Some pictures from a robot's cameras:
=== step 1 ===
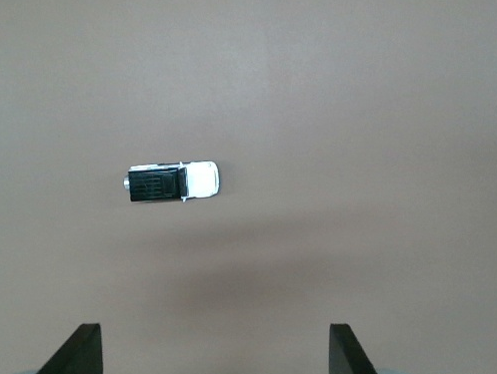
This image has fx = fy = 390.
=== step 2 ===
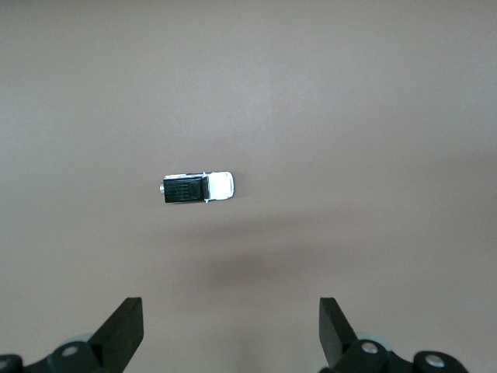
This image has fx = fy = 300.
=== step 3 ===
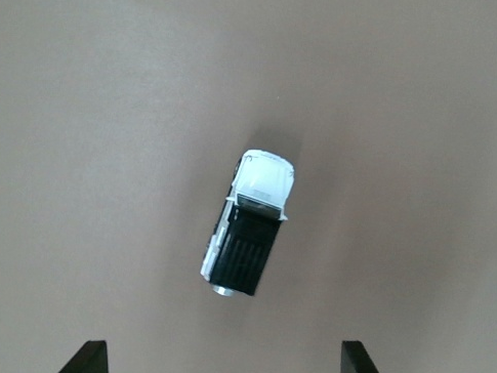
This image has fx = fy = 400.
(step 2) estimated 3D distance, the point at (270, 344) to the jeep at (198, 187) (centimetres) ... 36
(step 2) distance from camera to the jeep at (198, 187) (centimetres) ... 54
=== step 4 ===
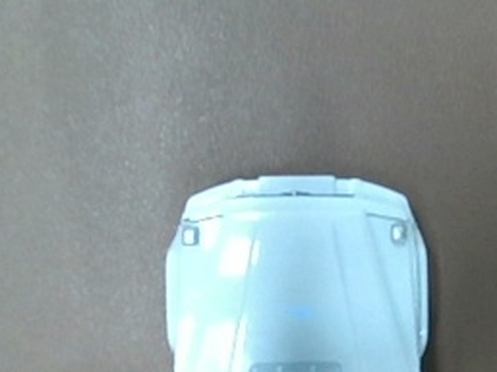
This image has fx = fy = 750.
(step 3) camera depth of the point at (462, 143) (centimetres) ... 40
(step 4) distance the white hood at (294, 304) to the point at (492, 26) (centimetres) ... 8
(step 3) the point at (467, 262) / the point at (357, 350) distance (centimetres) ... 34
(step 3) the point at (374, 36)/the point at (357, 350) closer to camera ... point at (357, 350)
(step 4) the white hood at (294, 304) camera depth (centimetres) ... 13
